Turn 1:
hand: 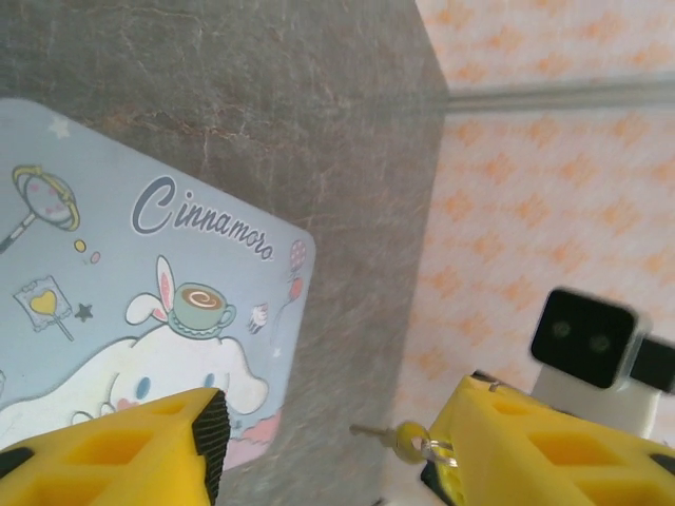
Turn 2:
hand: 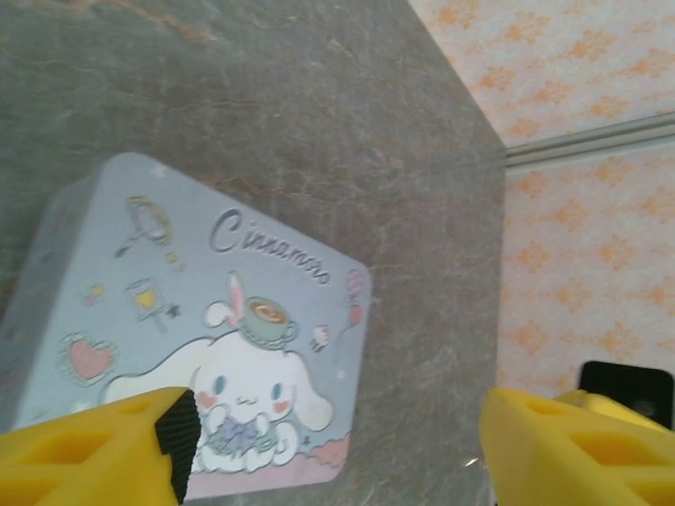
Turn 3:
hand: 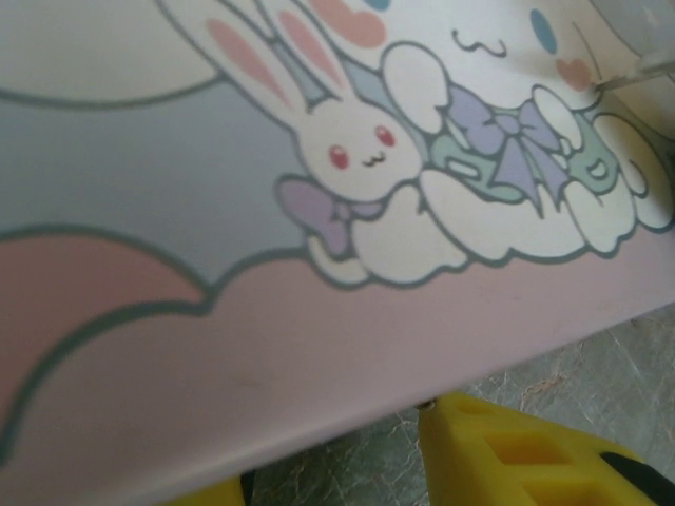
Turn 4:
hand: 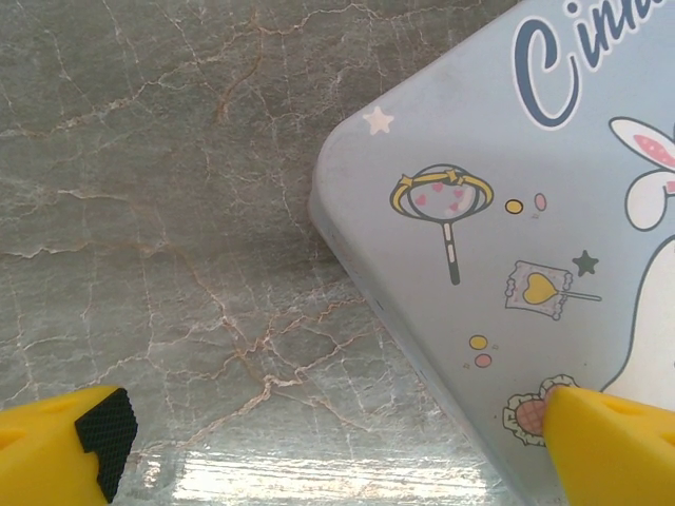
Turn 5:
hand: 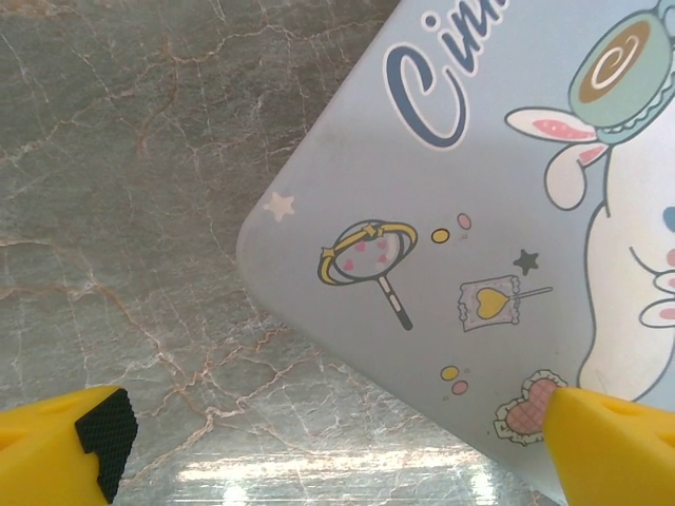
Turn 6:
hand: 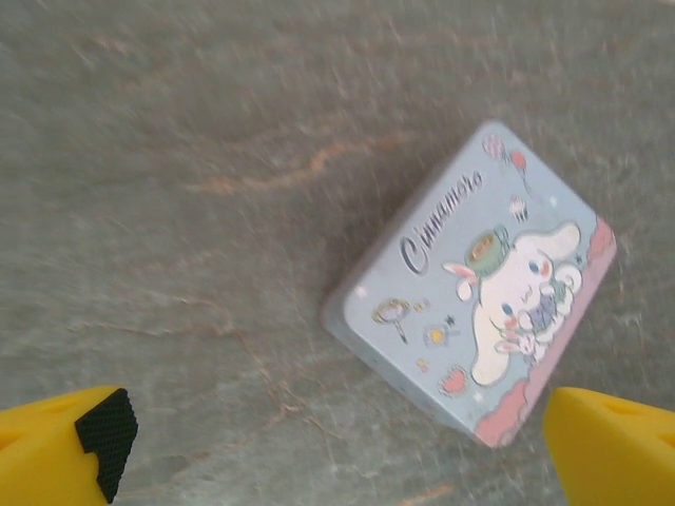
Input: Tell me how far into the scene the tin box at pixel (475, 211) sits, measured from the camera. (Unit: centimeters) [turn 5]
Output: 9.0
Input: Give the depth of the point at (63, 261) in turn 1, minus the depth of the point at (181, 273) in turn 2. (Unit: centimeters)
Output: -4.7
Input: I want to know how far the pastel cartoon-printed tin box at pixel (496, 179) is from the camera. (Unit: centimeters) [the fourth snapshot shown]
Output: 9.6
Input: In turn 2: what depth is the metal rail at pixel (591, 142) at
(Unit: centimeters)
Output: 70.3
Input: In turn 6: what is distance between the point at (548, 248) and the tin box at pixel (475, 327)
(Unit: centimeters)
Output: 7.7
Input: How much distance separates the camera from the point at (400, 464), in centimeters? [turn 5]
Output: 17.0
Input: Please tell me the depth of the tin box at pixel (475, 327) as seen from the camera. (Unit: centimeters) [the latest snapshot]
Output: 24.4
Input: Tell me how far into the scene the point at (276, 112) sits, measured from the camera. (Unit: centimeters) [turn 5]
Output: 15.8
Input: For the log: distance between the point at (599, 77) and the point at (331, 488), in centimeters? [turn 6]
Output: 45.6
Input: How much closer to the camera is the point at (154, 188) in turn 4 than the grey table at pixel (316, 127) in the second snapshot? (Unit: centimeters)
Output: 20.4
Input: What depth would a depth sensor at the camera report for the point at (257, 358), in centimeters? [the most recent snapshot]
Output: 28.2
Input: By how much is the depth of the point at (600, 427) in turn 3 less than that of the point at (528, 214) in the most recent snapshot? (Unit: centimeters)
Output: 11.0
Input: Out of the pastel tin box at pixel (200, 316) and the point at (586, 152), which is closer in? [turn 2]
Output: pastel tin box at pixel (200, 316)
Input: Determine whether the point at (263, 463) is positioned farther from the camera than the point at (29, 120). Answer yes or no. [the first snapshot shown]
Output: yes
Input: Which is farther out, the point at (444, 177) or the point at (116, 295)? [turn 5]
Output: point at (116, 295)
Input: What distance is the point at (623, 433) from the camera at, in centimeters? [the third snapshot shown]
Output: 16.4
